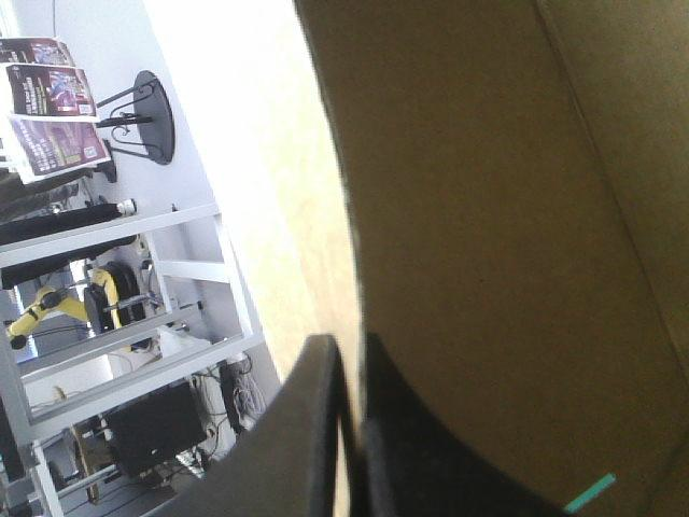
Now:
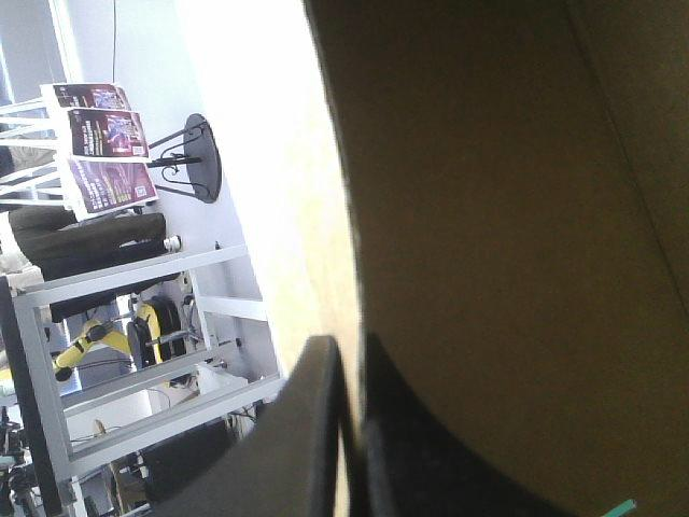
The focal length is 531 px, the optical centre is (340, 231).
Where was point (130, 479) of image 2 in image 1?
[94, 442]
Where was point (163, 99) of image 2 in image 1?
[109, 54]
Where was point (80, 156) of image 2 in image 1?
[22, 115]
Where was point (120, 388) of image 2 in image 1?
[78, 354]
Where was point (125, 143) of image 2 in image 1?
[70, 102]
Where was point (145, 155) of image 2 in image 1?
[93, 114]
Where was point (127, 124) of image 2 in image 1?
[72, 81]
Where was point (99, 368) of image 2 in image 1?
[56, 335]
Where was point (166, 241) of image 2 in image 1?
[119, 205]
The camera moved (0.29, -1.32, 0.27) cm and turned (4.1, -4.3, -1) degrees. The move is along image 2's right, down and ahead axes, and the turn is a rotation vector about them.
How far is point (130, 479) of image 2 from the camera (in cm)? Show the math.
In image 1: (94, 442)
Lens distortion: small
With the camera's turn undone = (94, 442) rotated by (-4.1, 4.3, 1) degrees = (130, 476)
Shift in y = 476 − 479 = -3 px, too small to triangulate
Estimated depth ≈ 309.2 cm
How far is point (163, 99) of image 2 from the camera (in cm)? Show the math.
In image 1: (109, 54)
Lens distortion: small
With the camera's turn undone = (109, 54) rotated by (-4.1, 4.3, 1) degrees = (162, 96)
Shift in y = 96 − 99 = -3 px, too small to triangulate
Estimated depth ≈ 319.6 cm
